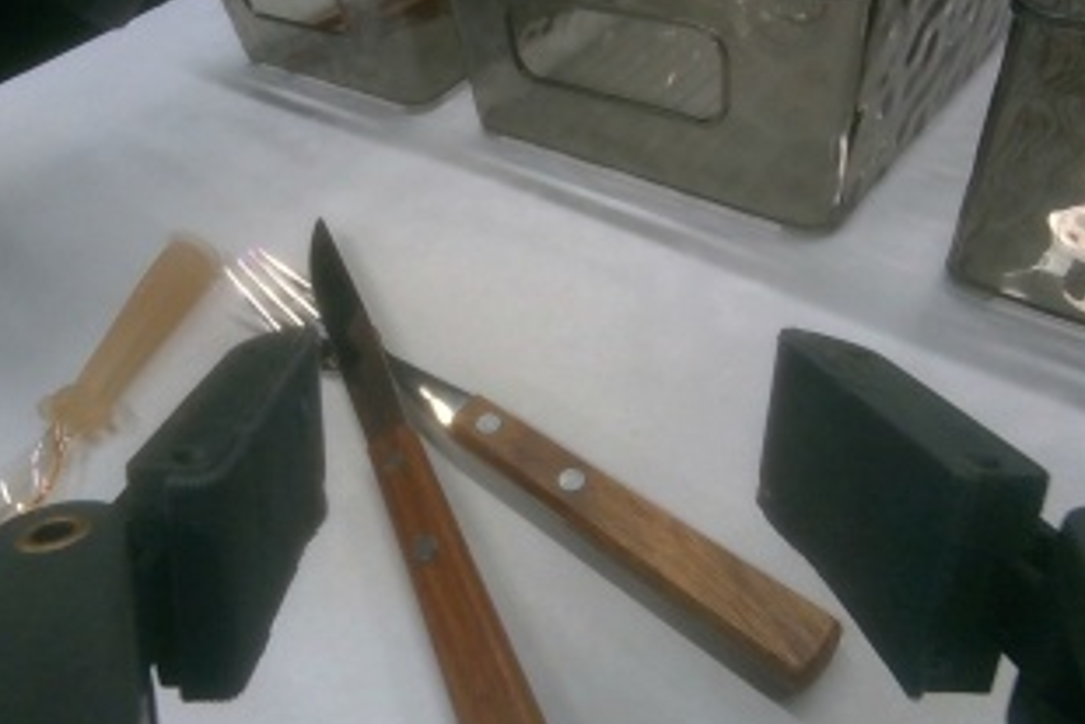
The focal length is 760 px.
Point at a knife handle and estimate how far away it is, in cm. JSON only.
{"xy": [768, 631], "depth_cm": 14.4}
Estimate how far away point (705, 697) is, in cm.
14.8
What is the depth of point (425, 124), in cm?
32.8
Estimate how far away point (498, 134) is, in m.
0.309
